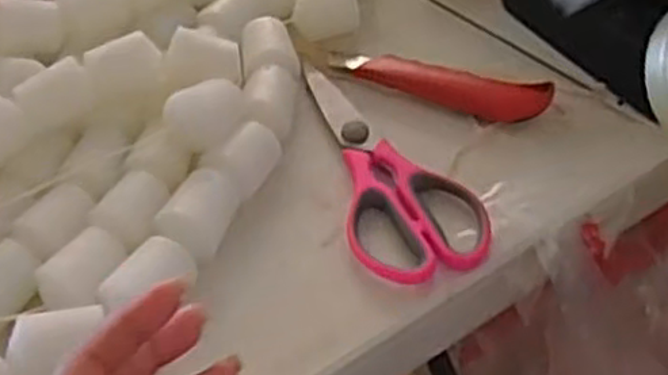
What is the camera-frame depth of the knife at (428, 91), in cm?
57.4
